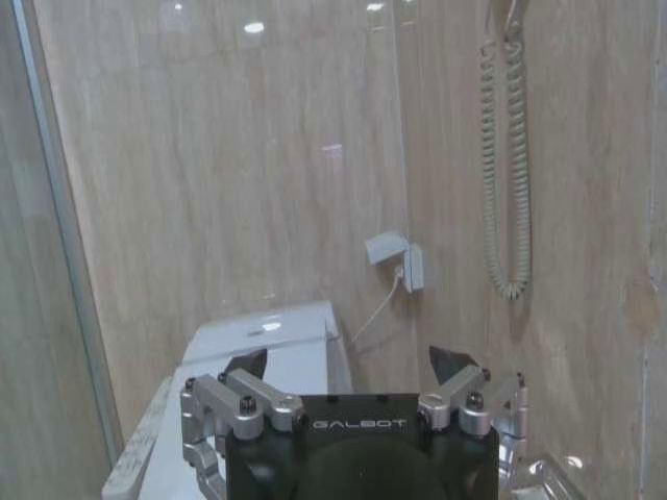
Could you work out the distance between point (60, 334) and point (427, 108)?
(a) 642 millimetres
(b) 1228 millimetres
(b) 1228 millimetres
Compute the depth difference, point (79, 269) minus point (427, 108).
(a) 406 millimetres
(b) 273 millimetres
(b) 273 millimetres
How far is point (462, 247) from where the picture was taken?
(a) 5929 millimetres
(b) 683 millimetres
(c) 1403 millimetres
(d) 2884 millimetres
(b) 683 millimetres
